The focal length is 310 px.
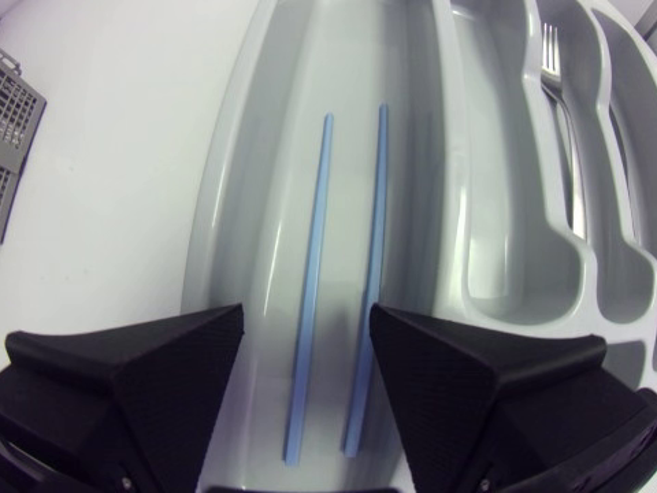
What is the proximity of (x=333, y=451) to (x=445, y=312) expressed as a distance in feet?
0.295

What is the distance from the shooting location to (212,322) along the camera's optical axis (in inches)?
3.41

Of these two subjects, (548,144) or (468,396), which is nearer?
(468,396)

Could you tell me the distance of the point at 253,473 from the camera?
0.123m

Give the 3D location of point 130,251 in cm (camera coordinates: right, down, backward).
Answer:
(-10.9, 0.4, -14.8)

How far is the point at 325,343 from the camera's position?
0.445 feet

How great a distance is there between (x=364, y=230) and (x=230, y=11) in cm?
19.8

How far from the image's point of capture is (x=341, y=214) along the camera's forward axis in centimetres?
14.6

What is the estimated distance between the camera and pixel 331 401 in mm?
130

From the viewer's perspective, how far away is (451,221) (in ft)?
0.313

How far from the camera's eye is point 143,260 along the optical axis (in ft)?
0.480

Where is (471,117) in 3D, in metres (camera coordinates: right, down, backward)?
(0.084, -0.073, -0.155)

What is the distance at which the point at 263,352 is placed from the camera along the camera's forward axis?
0.442 ft

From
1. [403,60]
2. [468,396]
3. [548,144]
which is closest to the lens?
[468,396]

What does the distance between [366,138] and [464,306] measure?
0.099 meters

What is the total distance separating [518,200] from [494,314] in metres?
0.060

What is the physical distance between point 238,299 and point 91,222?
0.382ft

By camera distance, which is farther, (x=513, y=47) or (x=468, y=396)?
(x=513, y=47)

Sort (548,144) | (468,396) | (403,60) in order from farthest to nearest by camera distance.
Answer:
(403,60), (548,144), (468,396)

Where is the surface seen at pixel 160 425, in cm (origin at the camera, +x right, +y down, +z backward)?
(-3.8, 4.3, -5.6)

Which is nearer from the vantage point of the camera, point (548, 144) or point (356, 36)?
point (548, 144)

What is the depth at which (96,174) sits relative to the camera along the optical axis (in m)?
0.158

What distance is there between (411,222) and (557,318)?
76 millimetres
